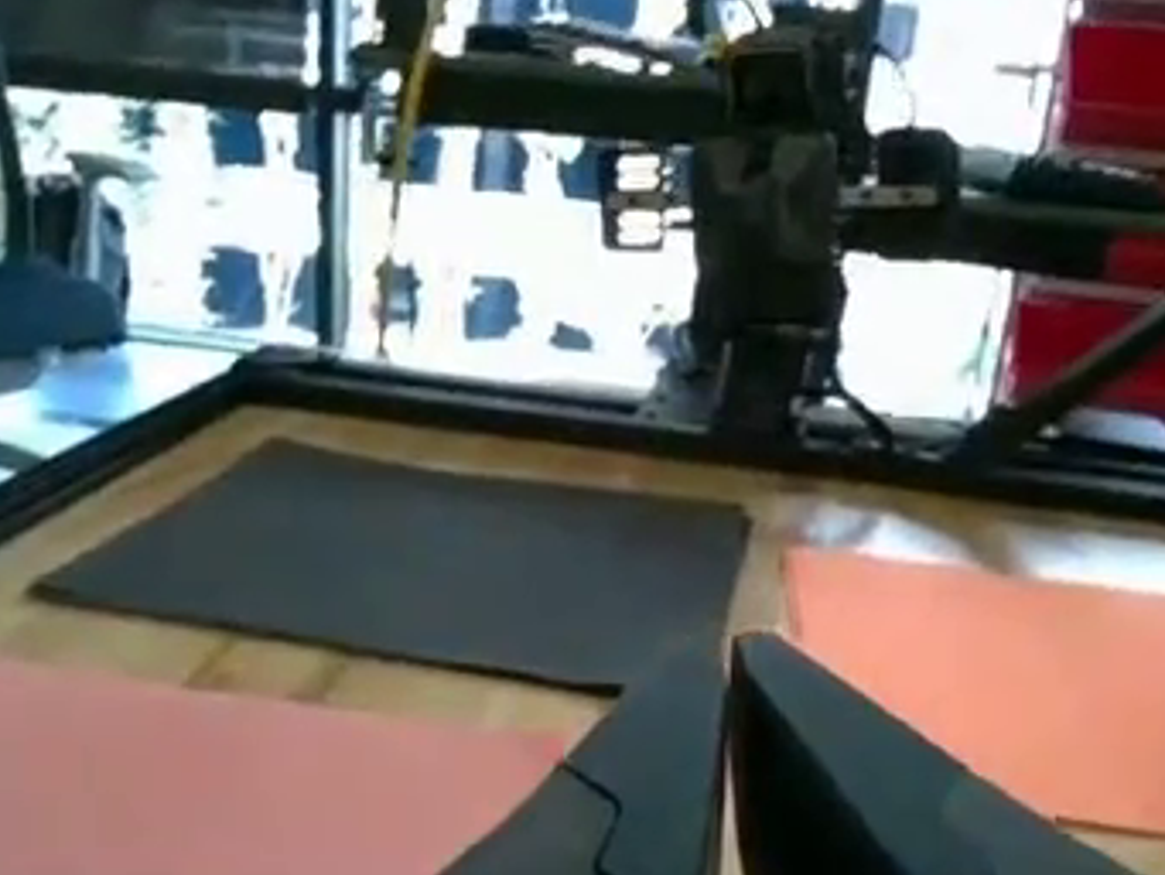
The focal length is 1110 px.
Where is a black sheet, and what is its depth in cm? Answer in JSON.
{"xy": [538, 582], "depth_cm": 55.8}
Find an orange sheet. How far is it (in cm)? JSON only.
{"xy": [1159, 712], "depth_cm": 49.8}
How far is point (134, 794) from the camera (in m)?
0.38
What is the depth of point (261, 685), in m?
0.45
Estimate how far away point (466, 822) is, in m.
0.38
